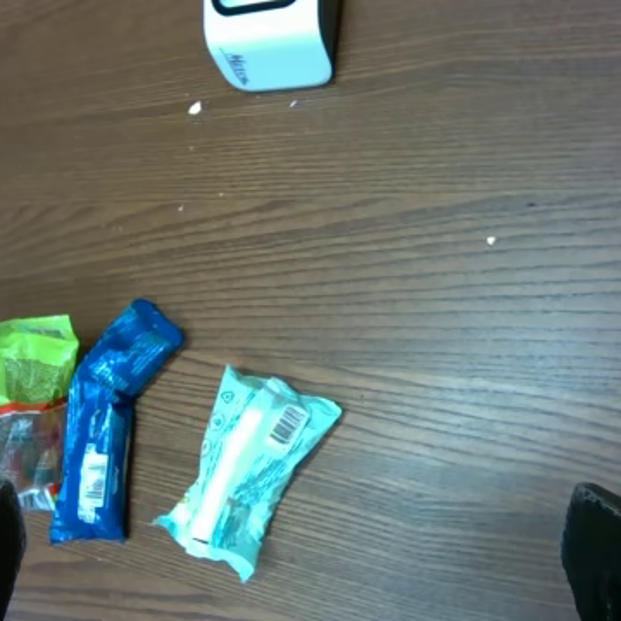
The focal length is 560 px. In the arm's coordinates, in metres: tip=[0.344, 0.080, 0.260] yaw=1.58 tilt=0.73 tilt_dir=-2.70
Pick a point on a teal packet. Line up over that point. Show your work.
Teal packet: pixel (269, 421)
Spot straight below the gripper: (447, 457)
Offset right in the picture ≈ -0.105 m
Offset up in the picture ≈ 0.022 m
Picture right, in the arm's axes = (cos(yaw), sin(yaw)) = (cos(1.58), sin(1.58)) = (-0.009, 1.000)
Picture up, in the arm's axes = (-sin(yaw), cos(yaw)) = (-1.000, -0.009)
Move = offset right * picture right + offset up * picture up = -0.105 * (-0.009, 1.000) + 0.022 * (-1.000, -0.009) = (-0.021, -0.105) m
New position = tip + move = (0.344, 0.080) + (-0.021, -0.105) = (0.323, -0.025) m
Distance to move = sqrt((-0.021)^2 + (-0.105)^2) = 0.107 m
Lined up already (within 0.02 m)? 0.107 >= 0.02, so no
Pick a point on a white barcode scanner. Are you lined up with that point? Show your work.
White barcode scanner: pixel (269, 35)
Spot straight below the gripper: (447, 457)
Offset right in the picture ≈ -0.099 m
Offset up in the picture ≈ 0.286 m
Picture right, in the arm's axes = (cos(yaw), sin(yaw)) = (cos(1.58), sin(1.58)) = (-0.009, 1.000)
Picture up, in the arm's axes = (-sin(yaw), cos(yaw)) = (-1.000, -0.009)
Move = offset right * picture right + offset up * picture up = -0.099 * (-0.009, 1.000) + 0.286 * (-1.000, -0.009) = (-0.285, -0.102) m
New position = tip + move = (0.344, 0.080) + (-0.285, -0.102) = (0.059, -0.022) m
Distance to move = sqrt((-0.285)^2 + (-0.102)^2) = 0.303 m
Lined up (within 0.02 m)? 0.303 >= 0.02, so no
